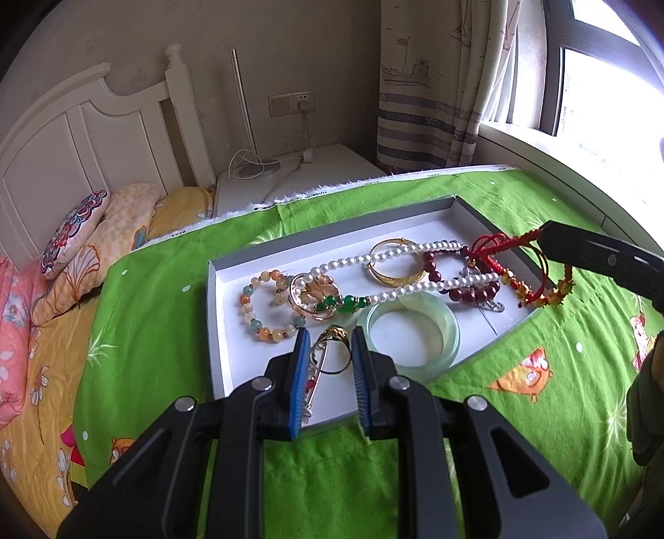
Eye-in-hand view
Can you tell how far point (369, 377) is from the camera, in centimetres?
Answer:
8.3cm
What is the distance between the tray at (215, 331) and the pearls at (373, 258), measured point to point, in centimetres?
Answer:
15.0cm
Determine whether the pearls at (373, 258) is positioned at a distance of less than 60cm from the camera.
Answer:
Yes
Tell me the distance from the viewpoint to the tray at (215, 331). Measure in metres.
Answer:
0.177m
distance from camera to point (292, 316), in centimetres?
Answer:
20.7cm
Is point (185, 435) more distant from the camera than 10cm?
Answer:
No
